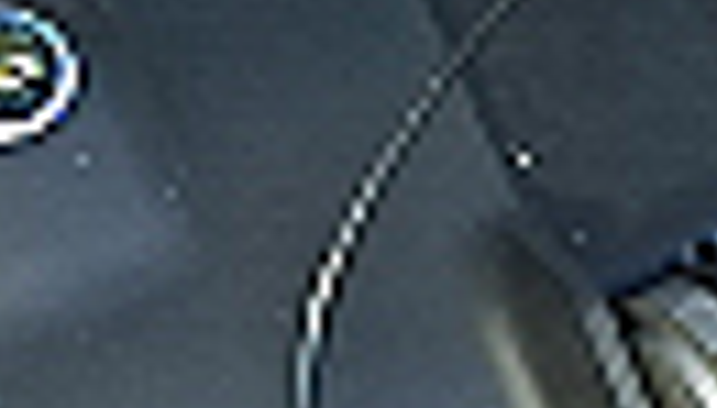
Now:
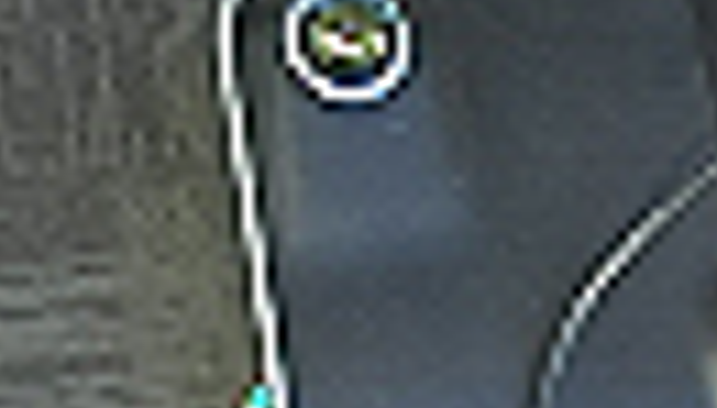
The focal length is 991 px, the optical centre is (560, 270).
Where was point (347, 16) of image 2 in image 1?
out of view
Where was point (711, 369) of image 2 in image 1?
[490, 333]
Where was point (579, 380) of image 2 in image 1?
[345, 382]
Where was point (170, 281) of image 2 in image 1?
out of view
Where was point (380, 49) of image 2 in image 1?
[36, 74]
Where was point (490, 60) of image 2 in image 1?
[176, 58]
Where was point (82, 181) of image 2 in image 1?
out of view
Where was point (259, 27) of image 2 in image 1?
out of view
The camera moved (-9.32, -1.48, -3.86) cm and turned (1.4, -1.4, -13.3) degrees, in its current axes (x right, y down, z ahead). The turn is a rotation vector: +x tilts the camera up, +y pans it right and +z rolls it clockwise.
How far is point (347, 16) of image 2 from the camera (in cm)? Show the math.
Match in image 1: out of view, so can't triangulate
Depth ≈ 42.6 cm
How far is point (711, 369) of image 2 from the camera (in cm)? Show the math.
Match in image 1: (490, 333)
Lens distortion: small
Corrected for the turn = (490, 333) rotated by (-1.4, 1.4, 13.3) degrees = (499, 342)
Parallax in x = 499 - 711 = -212 px
Pixels from centre = 499 - 560 = -61 px
Depth = (focal length × move right - pixels from centre × move ahead) / parallax = (991 × (-9.32) - (-61) × (-3.86)) / (-212) = (-9236.12 - 235.46) / (-212) = -9471.58 / (-212) = 44.7 cm
